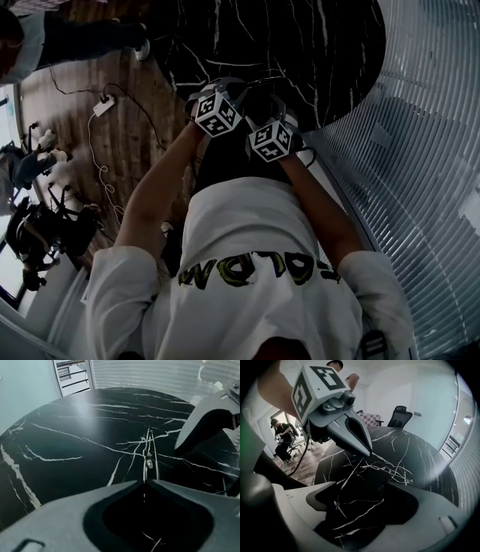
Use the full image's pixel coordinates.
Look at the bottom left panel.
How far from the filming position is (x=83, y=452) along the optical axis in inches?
8.82

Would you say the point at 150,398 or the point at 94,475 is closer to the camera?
the point at 94,475

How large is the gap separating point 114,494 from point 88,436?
0.20 meters

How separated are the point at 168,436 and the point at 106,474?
15.5 cm

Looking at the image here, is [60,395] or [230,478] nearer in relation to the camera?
[230,478]

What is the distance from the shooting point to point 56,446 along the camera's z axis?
0.25m

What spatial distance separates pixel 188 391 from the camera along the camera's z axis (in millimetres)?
374

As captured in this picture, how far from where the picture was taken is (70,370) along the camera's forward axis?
5.128ft

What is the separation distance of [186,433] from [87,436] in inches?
8.54

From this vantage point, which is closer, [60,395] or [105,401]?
[105,401]

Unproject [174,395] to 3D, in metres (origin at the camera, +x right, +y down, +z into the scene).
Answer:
(0.274, -0.308, 0.433)

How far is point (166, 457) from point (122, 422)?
0.509 feet

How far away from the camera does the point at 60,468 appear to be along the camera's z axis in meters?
0.20

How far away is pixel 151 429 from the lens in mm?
243

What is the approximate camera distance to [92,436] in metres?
0.25

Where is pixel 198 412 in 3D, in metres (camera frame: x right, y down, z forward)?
(0.104, -0.055, 0.108)

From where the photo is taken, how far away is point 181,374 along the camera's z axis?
33.8 cm

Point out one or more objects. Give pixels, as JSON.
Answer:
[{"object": "fine wire", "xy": [145, 466]}]
